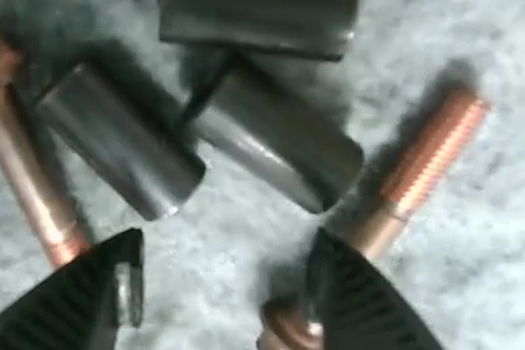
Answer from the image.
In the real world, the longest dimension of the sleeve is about 3.4 cm.
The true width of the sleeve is 1.6 cm.
